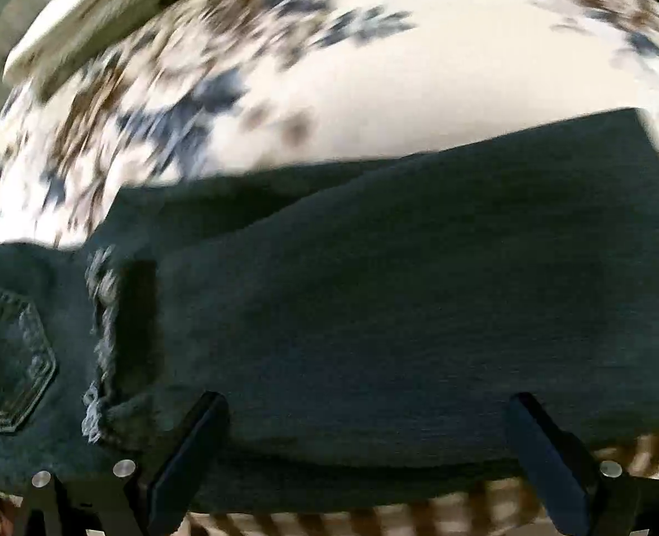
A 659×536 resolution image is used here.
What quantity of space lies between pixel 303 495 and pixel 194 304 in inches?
4.06

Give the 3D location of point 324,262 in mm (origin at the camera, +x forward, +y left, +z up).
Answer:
(135, 2, 2)

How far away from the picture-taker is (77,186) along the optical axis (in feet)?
0.75

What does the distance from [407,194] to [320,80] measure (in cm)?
11.0

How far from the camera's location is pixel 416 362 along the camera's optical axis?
4.60 inches

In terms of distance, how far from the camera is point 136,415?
0.16 m

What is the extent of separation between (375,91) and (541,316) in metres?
0.15

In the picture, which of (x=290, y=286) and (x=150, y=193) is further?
(x=150, y=193)

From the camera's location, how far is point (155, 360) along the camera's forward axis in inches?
6.59

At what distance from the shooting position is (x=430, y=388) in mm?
114

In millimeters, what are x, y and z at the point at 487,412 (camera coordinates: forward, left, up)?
(106, -57, -52)

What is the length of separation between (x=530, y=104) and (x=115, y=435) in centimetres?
31.0

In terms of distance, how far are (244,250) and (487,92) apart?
0.511 ft

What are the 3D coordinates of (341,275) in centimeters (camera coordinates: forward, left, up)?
(13.3, -0.5, -0.3)

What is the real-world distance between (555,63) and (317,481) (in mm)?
268

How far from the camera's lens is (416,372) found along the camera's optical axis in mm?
116

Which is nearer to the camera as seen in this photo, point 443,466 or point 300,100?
point 443,466

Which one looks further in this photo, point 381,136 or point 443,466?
point 381,136

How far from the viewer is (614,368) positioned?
3.68 inches

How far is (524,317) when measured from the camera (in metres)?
0.11

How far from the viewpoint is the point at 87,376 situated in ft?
0.60
